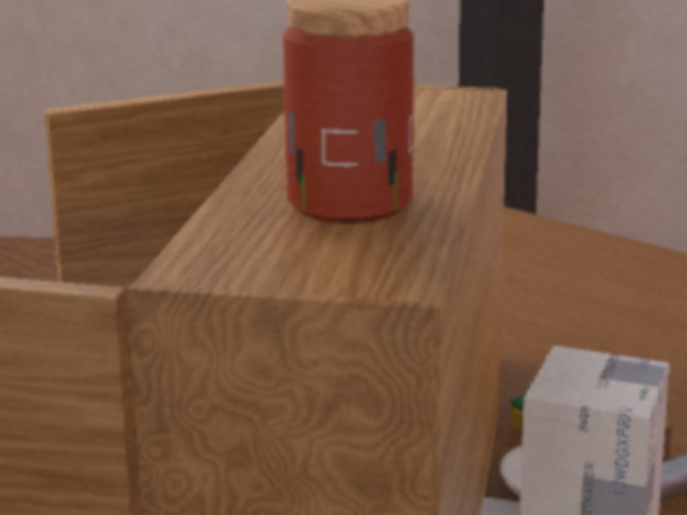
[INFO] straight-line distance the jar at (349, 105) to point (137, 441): 0.209 m.
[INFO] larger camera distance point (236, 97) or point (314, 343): Point (236, 97).
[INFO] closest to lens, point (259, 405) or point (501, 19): Point (259, 405).
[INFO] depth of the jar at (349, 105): 0.721 m.
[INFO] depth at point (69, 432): 0.700 m.
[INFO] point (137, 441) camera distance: 0.706 m.
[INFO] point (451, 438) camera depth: 0.741 m.
